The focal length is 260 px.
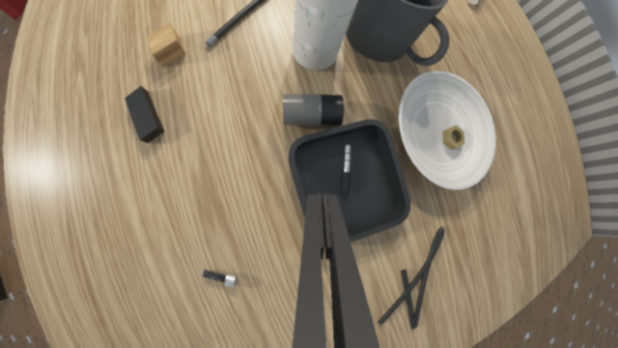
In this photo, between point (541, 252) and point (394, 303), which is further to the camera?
point (541, 252)

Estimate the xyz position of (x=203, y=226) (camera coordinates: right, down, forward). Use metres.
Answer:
(-0.115, 0.057, 0.265)

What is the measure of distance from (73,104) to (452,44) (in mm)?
559

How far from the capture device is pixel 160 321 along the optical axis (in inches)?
9.81

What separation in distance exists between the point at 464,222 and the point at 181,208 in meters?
0.342

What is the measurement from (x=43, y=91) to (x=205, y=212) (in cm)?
37.0

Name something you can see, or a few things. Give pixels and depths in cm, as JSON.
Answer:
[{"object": "can", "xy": [320, 31], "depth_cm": 20.9}, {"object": "bowl", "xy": [437, 113], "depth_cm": 29.4}, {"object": "plug", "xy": [346, 172], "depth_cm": 26.9}, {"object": "tray", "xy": [368, 169], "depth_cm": 28.1}, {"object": "battery", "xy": [313, 109], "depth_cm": 25.2}, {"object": "nut", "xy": [457, 134], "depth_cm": 28.8}]

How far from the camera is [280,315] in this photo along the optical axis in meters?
0.263

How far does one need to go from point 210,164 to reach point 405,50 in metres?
0.260

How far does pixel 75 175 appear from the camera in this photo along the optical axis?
254 millimetres

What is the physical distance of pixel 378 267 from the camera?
0.276 metres

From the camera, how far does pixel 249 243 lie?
0.268 m

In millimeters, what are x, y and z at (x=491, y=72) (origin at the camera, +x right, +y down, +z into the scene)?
(280, -155, 314)

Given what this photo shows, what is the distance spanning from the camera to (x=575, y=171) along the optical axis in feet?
1.048

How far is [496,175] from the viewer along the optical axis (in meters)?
0.299

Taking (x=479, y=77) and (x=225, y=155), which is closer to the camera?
(x=225, y=155)

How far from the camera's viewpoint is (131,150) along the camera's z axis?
0.265 meters
